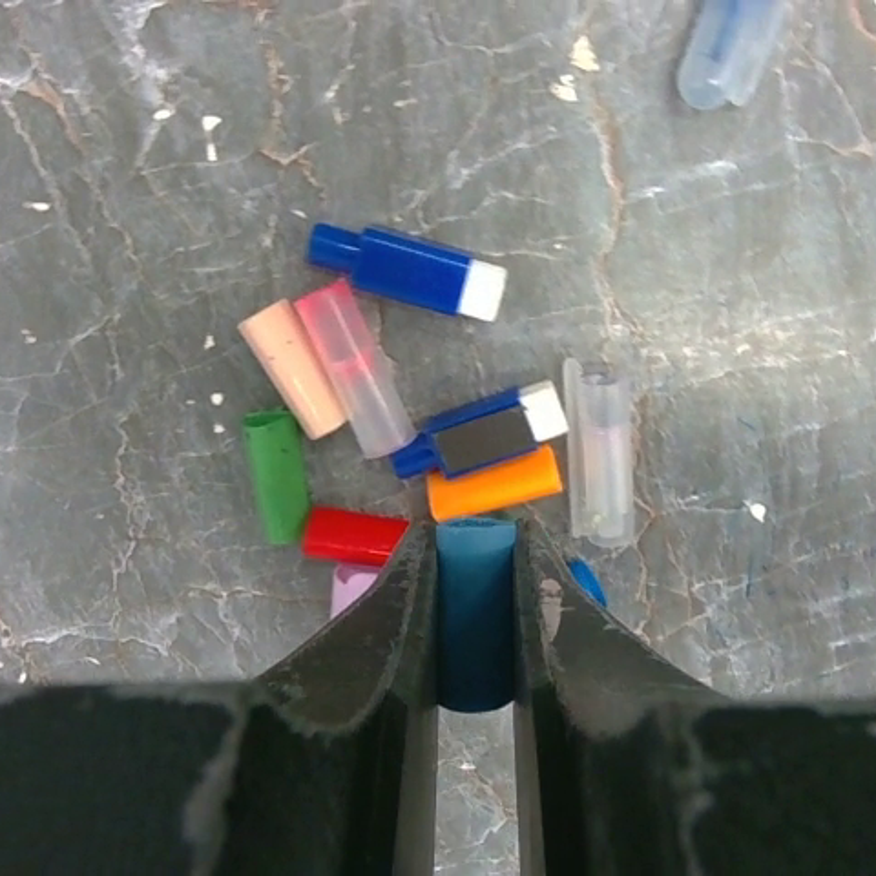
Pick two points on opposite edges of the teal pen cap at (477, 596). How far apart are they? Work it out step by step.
Physical span: about 3.0 cm
Edges: (477, 521), (477, 712)
Span in pixels = 712 - 521 = 191 px
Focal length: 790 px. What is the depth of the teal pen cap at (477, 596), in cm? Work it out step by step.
Depth = focal length * physical span / span in pixels = 790 * 3.0 / 191 = 12.4 cm
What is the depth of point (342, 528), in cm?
18.7
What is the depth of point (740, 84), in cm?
15.5
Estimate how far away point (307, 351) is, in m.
0.173
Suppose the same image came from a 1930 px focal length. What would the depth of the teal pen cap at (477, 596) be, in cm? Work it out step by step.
Depth = focal length * physical span / span in pixels = 1930 * 3.0 / 191 = 30.3 cm
